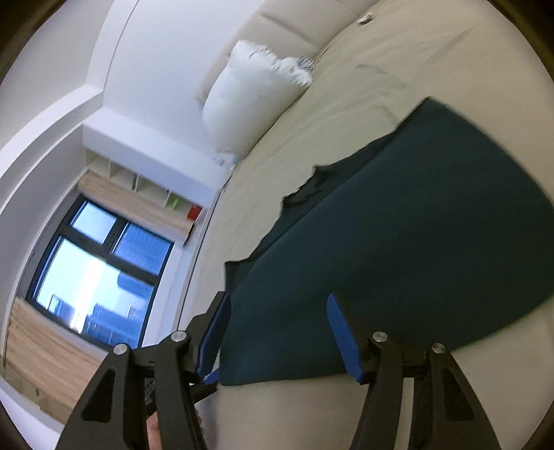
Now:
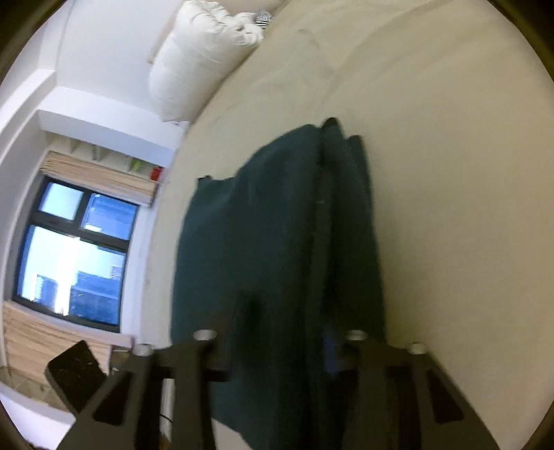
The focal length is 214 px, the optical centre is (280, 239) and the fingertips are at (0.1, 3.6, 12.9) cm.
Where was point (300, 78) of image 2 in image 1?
[376, 93]
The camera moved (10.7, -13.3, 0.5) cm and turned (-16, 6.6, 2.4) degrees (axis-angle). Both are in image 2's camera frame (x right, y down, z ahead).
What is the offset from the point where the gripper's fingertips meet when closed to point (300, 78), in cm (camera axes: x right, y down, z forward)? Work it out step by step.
In image 1: (376, 93)
Lens distortion: too large to triangulate
Depth ≈ 20.9 cm
Right of the camera ≈ 2.5 cm
Down from the camera ≈ -20.1 cm
From the fingertips = (right, down, depth) − fingertips = (2.5, -20.1, 20.9) − (0.1, 3.6, 12.9) = (2.4, -23.7, 8.0) cm
Is that point where the fingertips would close? no
